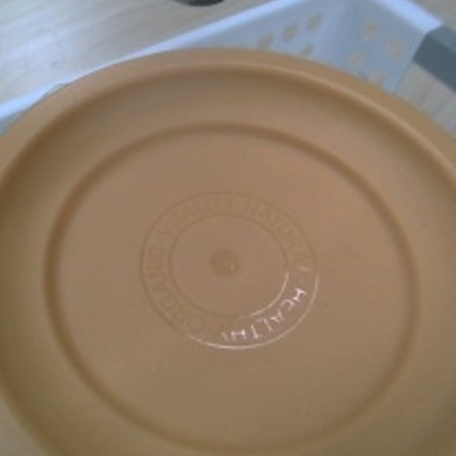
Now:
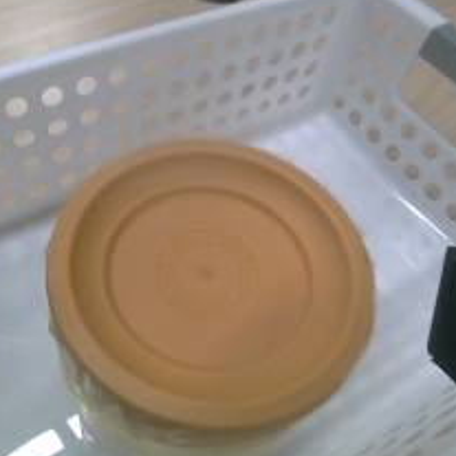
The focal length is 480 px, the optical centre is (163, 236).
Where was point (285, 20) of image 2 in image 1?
[266, 35]
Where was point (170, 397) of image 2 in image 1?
out of view
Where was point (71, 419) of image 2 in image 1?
out of view
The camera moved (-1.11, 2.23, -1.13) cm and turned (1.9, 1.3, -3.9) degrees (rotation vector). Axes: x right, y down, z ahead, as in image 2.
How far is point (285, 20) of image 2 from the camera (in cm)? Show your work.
Same point in image 1: (266, 35)
Lens distortion: small
With the camera's turn undone = (266, 35) rotated by (-1.9, -1.3, 3.9) degrees = (266, 61)
Disparity in y = 61 - 20 = 41 px
Pixels from centre = 61 - 236 = -175 px
Depth = (focal length × move down - pixels from centre × move ahead) / disparity = (480 × 2.23 - (-175) × (-1.13)) / 41 = (1070.4 - 197.75) / 41 = 872.65 / 41 = 21.3 cm
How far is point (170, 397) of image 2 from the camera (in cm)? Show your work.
Same point in image 1: out of view, so can't triangulate
Depth by eye ≈ 9.6 cm
